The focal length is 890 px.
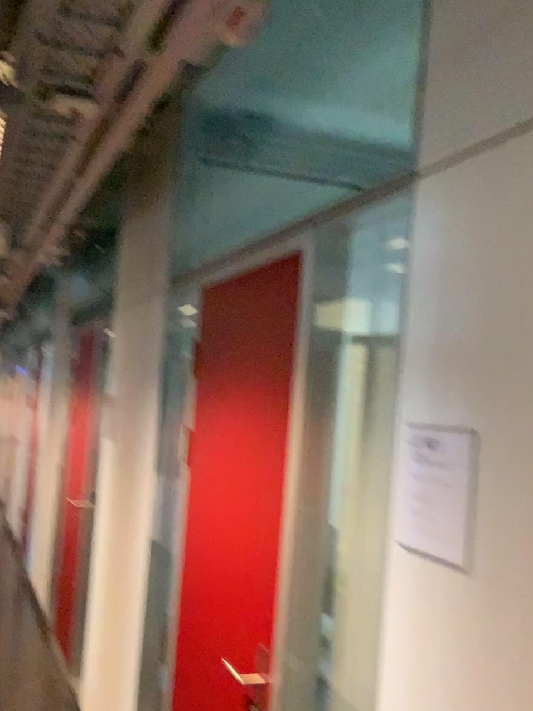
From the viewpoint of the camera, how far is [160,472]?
3.84m

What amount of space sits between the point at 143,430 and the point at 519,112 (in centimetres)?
303

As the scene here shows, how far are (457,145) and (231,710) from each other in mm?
1702

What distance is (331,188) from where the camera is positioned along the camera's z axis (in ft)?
14.8

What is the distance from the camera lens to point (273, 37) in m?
3.34

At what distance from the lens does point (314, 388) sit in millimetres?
2124

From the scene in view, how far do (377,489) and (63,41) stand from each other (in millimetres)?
1122

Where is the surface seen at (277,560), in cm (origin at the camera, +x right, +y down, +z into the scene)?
(3, 51, 220)

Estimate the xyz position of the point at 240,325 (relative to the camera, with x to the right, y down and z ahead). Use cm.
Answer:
(-8, -9, 269)

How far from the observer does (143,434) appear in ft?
13.6

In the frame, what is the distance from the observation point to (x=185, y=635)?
319cm

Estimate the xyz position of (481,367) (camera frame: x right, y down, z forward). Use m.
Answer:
(0.34, 0.02, 1.40)

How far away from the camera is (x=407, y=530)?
162 cm

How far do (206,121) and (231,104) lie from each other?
0.44ft

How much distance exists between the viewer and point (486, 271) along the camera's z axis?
1.42 meters

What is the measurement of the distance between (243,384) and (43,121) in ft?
3.29

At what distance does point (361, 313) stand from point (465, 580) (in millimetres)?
791

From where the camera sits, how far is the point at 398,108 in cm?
392
